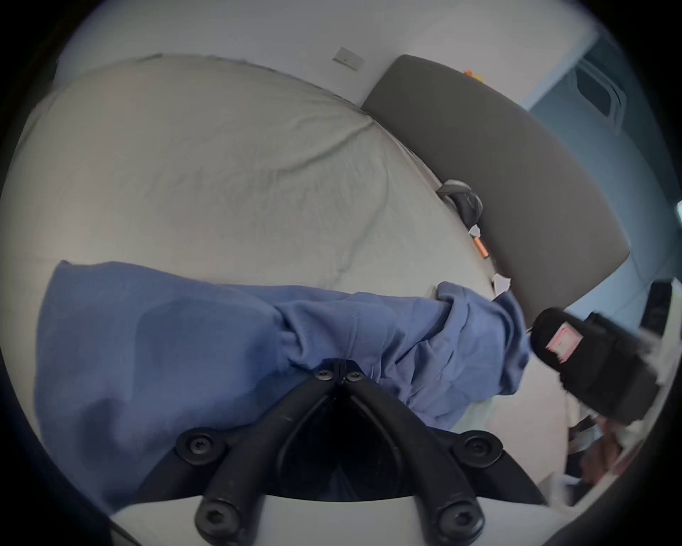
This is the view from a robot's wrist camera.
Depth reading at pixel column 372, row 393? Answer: Around 75 mm.
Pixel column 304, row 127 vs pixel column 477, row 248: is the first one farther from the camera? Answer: No.
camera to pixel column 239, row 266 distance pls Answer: 118 mm, roughly.
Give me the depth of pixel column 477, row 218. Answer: Looks like 541 mm.
